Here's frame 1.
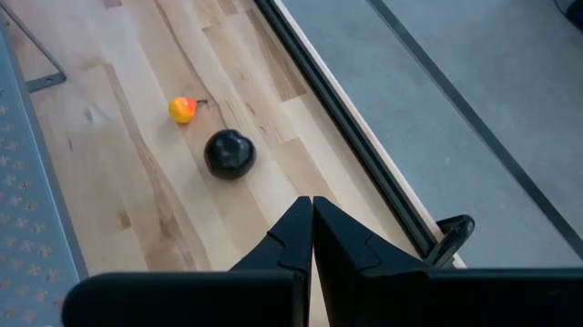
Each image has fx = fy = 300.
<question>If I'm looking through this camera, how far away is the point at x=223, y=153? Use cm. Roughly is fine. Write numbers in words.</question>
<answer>Thirty-two centimetres</answer>
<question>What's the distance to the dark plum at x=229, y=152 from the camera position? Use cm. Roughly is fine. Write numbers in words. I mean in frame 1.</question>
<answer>Thirty-two centimetres</answer>
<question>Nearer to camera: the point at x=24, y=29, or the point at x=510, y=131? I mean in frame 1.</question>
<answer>The point at x=24, y=29</answer>
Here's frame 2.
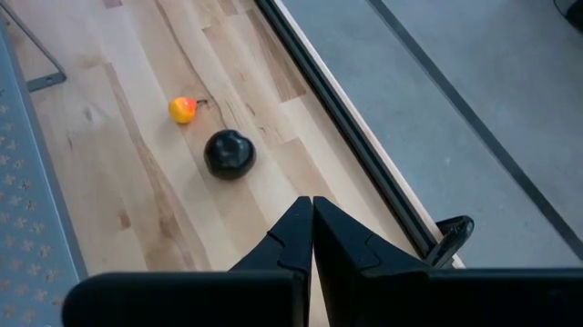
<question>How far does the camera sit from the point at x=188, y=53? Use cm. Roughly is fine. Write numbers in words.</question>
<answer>Forty-two centimetres</answer>
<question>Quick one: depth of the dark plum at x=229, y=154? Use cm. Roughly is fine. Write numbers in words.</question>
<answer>Thirty-two centimetres</answer>
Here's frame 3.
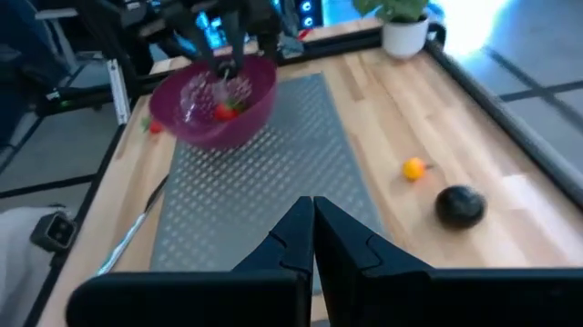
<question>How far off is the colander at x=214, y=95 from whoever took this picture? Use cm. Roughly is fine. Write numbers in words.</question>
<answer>Thirty-eight centimetres</answer>
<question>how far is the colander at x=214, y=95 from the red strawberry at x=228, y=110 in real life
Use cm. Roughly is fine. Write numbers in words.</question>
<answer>Three centimetres</answer>
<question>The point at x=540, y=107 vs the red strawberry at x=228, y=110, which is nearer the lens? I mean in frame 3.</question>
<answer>The red strawberry at x=228, y=110</answer>
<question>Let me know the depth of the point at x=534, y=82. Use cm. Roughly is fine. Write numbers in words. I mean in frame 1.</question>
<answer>One hundred sixty-eight centimetres</answer>
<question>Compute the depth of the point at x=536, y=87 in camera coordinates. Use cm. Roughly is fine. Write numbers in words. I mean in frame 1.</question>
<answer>One hundred sixty-seven centimetres</answer>
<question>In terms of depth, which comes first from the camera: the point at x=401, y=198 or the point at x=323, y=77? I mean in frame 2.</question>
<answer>The point at x=401, y=198</answer>
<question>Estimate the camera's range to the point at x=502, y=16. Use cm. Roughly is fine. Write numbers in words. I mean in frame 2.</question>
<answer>One hundred eighty-seven centimetres</answer>
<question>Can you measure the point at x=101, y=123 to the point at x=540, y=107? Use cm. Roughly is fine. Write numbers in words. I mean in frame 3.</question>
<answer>Two hundred ninety-six centimetres</answer>
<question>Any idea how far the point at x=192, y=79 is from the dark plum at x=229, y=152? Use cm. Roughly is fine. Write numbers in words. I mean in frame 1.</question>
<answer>Fourteen centimetres</answer>
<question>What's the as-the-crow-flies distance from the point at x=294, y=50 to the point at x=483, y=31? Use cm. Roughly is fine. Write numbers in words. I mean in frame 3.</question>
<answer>Two hundred thirty-one centimetres</answer>
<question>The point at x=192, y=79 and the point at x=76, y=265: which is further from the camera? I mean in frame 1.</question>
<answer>The point at x=192, y=79</answer>
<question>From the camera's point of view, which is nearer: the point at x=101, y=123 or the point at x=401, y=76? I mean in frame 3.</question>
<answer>The point at x=401, y=76</answer>
